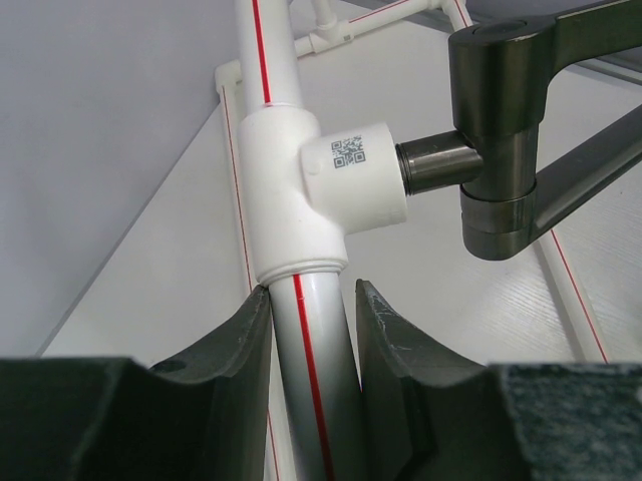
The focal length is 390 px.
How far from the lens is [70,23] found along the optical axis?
1.783 feet

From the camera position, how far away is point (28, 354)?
2.252 ft

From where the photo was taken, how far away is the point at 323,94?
728 millimetres

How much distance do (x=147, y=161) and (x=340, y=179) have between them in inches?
27.93

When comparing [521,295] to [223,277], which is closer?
[521,295]

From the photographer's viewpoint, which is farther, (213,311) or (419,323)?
(213,311)

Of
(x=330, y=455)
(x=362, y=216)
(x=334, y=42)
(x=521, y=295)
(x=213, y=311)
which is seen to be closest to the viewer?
(x=330, y=455)

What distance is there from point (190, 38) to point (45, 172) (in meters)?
0.353

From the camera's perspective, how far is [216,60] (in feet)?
2.638

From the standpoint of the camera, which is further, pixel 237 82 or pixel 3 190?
pixel 237 82

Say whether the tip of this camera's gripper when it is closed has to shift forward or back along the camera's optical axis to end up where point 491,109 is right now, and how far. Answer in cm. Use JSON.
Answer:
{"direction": "forward", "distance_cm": 2.7}

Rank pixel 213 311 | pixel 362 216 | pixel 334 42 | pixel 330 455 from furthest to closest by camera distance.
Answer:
pixel 334 42 > pixel 213 311 > pixel 362 216 > pixel 330 455

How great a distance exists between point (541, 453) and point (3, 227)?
0.730m

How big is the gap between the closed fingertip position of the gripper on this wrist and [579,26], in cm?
16.0

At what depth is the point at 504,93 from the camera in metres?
0.170

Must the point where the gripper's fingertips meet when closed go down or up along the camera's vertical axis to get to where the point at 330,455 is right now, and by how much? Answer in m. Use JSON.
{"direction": "down", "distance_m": 0.049}

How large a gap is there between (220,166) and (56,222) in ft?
0.951

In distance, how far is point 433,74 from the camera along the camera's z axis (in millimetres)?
679

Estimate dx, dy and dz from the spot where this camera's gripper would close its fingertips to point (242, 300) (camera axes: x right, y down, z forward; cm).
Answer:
(-13.1, 7.4, 48.5)

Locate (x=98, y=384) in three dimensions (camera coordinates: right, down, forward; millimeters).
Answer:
(-22, 14, 37)

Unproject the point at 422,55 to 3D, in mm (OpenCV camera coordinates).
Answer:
(177, -339, 701)

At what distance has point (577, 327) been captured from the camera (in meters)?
0.490

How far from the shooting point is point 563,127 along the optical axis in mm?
589

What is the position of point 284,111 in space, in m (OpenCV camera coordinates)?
(-0.016, -0.052, 0.154)

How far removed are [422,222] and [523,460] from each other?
57.8cm

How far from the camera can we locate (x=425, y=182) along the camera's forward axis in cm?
16.3

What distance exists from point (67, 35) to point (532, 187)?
0.637m
